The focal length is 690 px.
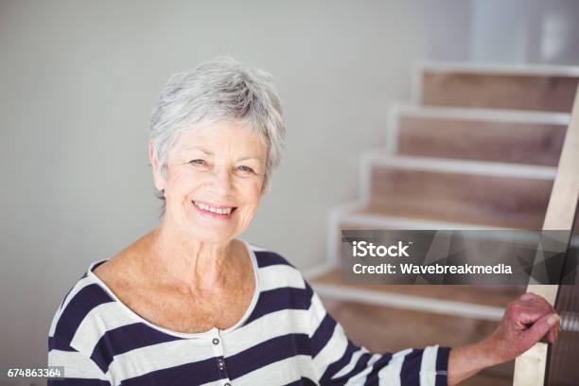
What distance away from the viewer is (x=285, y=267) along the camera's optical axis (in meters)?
1.43

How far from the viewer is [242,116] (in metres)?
1.17

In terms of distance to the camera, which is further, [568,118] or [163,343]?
[568,118]

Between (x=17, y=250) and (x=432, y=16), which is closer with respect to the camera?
(x=17, y=250)

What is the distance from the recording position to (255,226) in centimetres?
234

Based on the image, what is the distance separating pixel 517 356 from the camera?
1198 mm

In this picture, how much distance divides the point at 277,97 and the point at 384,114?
2061mm

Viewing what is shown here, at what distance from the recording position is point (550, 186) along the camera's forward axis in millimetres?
2604

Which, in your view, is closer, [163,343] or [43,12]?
[163,343]

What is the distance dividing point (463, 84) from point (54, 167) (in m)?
2.30

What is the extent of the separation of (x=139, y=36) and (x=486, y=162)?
1.67 metres

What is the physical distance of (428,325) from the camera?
93.4 inches

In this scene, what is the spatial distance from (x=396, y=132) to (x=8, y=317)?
2.14 meters

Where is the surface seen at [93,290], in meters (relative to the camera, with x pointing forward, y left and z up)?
(1.16, 0.33, -0.17)

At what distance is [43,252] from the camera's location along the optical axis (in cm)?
154

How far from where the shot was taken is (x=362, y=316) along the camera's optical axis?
2.48m

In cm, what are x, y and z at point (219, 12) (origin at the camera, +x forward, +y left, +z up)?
(206, 21, 54)

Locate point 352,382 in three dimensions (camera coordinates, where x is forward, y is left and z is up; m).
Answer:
(1.37, -0.13, -0.38)

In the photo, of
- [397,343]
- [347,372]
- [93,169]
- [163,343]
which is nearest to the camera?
[163,343]

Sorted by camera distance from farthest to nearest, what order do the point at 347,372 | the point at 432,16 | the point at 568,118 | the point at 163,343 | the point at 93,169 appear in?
the point at 432,16, the point at 568,118, the point at 93,169, the point at 347,372, the point at 163,343

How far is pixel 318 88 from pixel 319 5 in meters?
0.31

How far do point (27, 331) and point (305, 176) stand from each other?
1.34 meters

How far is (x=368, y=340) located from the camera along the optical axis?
2.42m
